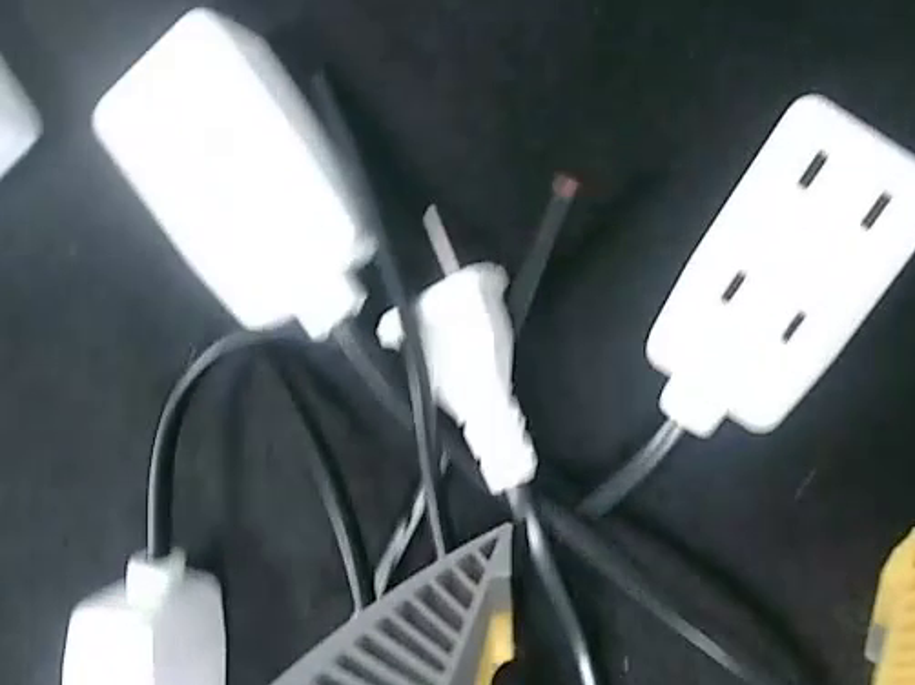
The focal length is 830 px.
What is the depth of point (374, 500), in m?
0.18
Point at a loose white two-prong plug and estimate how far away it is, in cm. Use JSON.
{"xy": [463, 357], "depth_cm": 15.0}
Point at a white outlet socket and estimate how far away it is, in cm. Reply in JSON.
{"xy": [793, 265], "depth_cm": 13.6}
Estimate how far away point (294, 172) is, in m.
0.15
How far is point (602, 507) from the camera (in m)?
0.17
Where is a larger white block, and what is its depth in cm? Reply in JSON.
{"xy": [226, 166], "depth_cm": 14.5}
